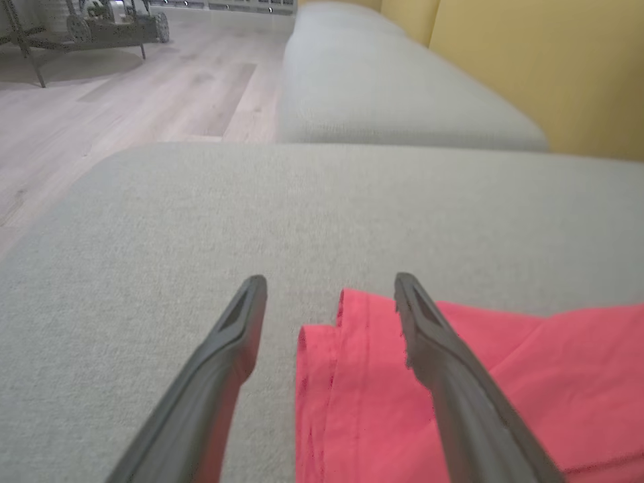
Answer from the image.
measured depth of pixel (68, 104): 148.6 centimeters
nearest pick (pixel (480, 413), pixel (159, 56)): pixel (480, 413)
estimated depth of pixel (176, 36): 279.8 centimeters
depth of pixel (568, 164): 45.2 centimeters
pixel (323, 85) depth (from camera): 74.5 centimeters
